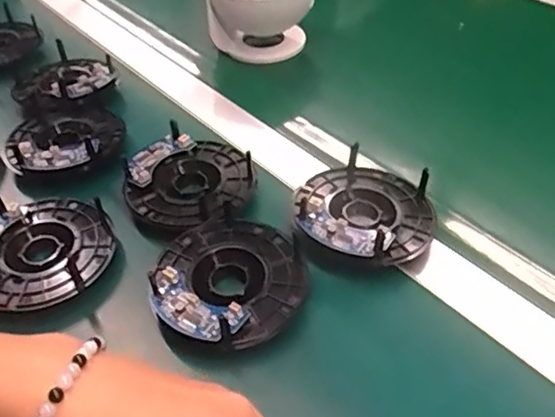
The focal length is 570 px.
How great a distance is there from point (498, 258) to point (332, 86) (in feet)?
2.44

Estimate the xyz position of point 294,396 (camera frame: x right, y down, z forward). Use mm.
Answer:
(10, 109, 331)

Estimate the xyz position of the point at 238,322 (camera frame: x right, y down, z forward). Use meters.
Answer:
(-0.024, 0.068, 0.339)

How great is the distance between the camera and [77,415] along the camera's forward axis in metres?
0.21

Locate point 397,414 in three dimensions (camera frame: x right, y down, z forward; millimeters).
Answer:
(68, 116, 326)

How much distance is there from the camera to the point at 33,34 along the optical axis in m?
0.64

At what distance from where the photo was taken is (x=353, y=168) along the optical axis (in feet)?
1.48

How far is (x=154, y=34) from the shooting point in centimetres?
75.7

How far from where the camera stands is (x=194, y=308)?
34.5cm

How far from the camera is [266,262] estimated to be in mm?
376

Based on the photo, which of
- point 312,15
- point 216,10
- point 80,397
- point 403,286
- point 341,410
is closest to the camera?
point 80,397

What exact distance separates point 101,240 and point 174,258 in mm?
57

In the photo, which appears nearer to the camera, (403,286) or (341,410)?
(341,410)

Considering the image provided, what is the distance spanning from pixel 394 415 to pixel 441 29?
0.80 metres

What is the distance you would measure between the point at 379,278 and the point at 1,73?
459mm

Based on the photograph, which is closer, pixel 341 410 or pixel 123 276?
pixel 341 410

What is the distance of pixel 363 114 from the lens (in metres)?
1.08

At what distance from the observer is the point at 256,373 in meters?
0.34

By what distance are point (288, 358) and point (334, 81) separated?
2.693ft

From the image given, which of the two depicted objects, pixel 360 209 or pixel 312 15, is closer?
pixel 360 209

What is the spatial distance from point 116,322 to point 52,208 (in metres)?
0.11

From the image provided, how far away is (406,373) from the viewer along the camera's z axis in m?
0.34

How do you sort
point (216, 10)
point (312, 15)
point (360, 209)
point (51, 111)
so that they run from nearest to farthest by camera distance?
1. point (360, 209)
2. point (51, 111)
3. point (216, 10)
4. point (312, 15)
